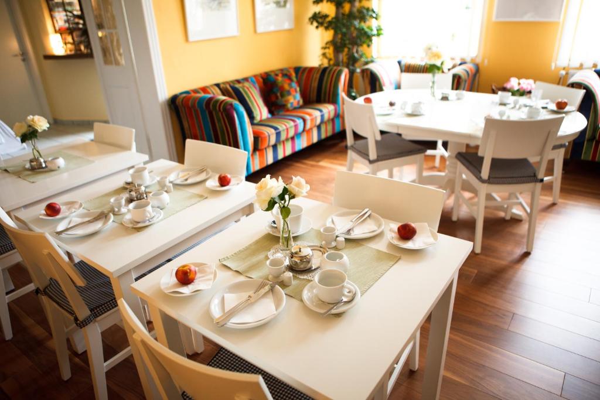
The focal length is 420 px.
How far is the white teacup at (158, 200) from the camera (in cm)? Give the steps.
Edge pixels: (148, 199), (169, 199)
True size: about 8.9 cm
Size in the image = 169 - 148 = 21 px
Distance = focal length * true size / size in the image = 420 * 8.9 / 21 = 178.0 cm
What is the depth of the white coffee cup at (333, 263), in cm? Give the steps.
Edge pixels: (320, 261), (349, 262)
True size: about 8.6 cm
Size in the image = sqrt((349 - 320)^2 + (262 - 261)^2) = 29 px
Distance = focal length * true size / size in the image = 420 * 8.6 / 29 = 124.6 cm
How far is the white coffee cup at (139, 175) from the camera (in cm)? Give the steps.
Edge pixels: (129, 175), (149, 175)
True size: about 9.4 cm
Size in the image = 149 - 129 = 20 px
Distance = focal length * true size / size in the image = 420 * 9.4 / 20 = 197.4 cm
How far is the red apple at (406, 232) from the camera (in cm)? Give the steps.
Edge pixels: (396, 231), (416, 231)
True size: about 6.7 cm
Size in the image = 416 - 396 = 20 px
Distance = focal length * true size / size in the image = 420 * 6.7 / 20 = 140.7 cm
